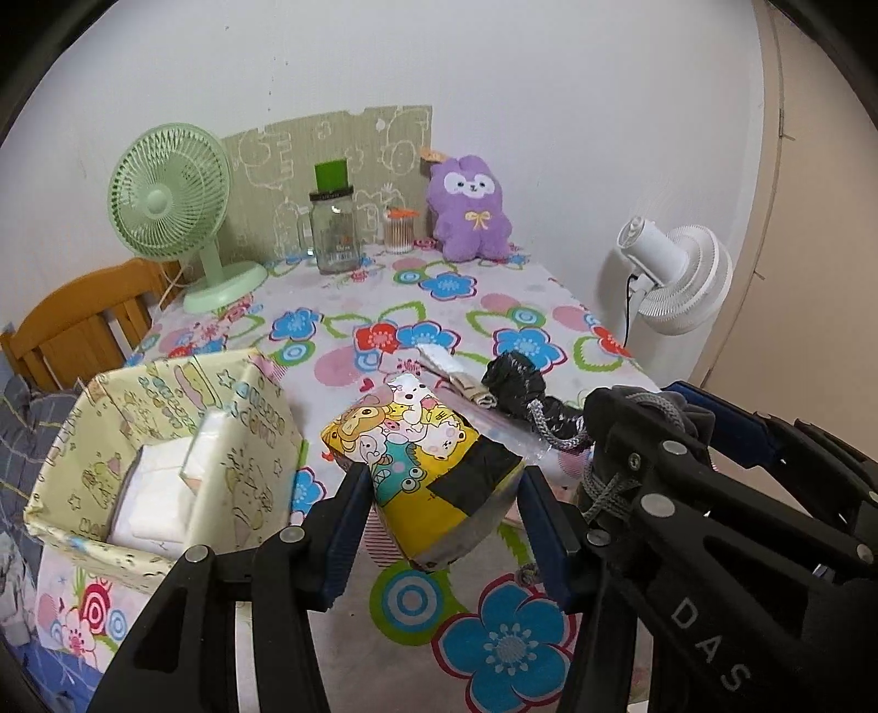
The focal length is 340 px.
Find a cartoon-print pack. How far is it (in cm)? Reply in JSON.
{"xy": [425, 467], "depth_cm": 11.3}
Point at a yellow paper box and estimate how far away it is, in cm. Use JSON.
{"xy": [164, 433], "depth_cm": 22.3}
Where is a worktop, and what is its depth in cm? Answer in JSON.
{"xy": [467, 296], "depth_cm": 45.0}
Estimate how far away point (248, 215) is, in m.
0.532
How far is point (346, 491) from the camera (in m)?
0.097
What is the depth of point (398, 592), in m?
0.178
